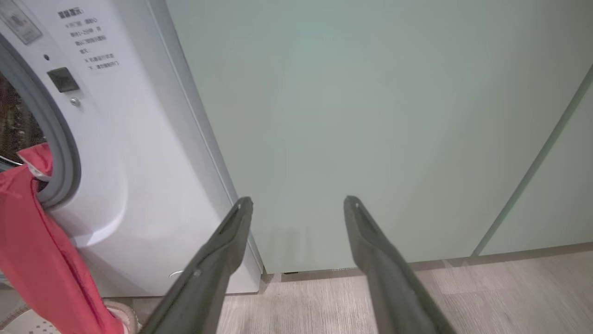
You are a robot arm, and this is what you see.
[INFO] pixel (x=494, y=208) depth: 0.372 meters
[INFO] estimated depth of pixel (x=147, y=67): 0.206 meters
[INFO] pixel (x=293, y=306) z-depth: 0.521 meters
